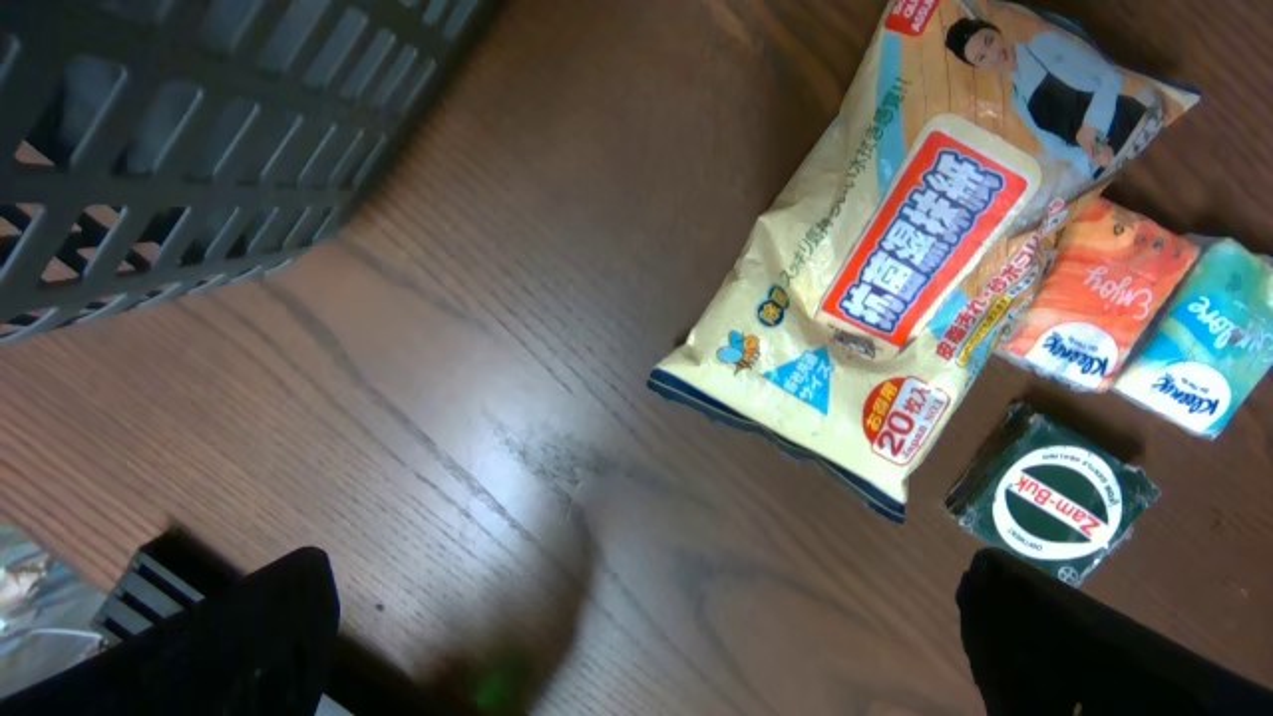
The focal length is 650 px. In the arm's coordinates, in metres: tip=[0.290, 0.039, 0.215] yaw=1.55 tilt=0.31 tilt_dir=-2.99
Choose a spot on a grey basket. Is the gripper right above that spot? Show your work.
Grey basket: at (205, 118)
Spot straight below the gripper: (663, 370)
Error right in the image ≈ -0.118 m
Error up in the image ≈ 0.084 m
Image right, in the arm's axes = (cos(yaw), sin(yaw)) = (cos(1.55), sin(1.55)) = (0.021, 1.000)
Image up, in the arm's axes = (-sin(yaw), cos(yaw)) = (-1.000, 0.021)
Move = error right × image right + error up × image up = -0.118 × (0.021, 1.000) + 0.084 × (-1.000, 0.021) = (-0.086, -0.116) m
New position = tip + move = (0.290, 0.039) + (-0.086, -0.116) = (0.204, -0.077) m
Distance to move = √((-0.086)² + (-0.116)²) = 0.144 m
Lined up (within 0.02 m)? 0.144 ≥ 0.02, so no
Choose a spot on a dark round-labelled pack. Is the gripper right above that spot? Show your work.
Dark round-labelled pack: at (1049, 498)
Spot straight below the gripper: (663, 370)
Error right in the image ≈ 0.174 m
Error up in the image ≈ -0.055 m
Image right, in the arm's axes = (cos(yaw), sin(yaw)) = (cos(1.55), sin(1.55)) = (0.021, 1.000)
Image up, in the arm's axes = (-sin(yaw), cos(yaw)) = (-1.000, 0.021)
Move = error right × image right + error up × image up = 0.174 × (0.021, 1.000) + (-0.055) × (-1.000, 0.021) = (0.059, 0.173) m
New position = tip + move = (0.290, 0.039) + (0.059, 0.173) = (0.349, 0.212) m
Distance to move = √(0.059² + 0.173²) = 0.183 m
Lined up (within 0.02 m)? 0.183 ≥ 0.02, so no
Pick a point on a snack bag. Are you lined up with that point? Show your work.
Snack bag: at (991, 122)
Spot straight below the gripper: (663, 370)
Error right in the image ≈ 0.122 m
Error up in the image ≈ 0.101 m
Image right, in the arm's axes = (cos(yaw), sin(yaw)) = (cos(1.55), sin(1.55)) = (0.021, 1.000)
Image up, in the arm's axes = (-sin(yaw), cos(yaw)) = (-1.000, 0.021)
Move = error right × image right + error up × image up = 0.122 × (0.021, 1.000) + 0.101 × (-1.000, 0.021) = (-0.098, 0.124) m
New position = tip + move = (0.290, 0.039) + (-0.098, 0.124) = (0.192, 0.163) m
Distance to move = √((-0.098)² + 0.124²) = 0.158 m
Lined up (within 0.02 m)? 0.158 ≥ 0.02, so no
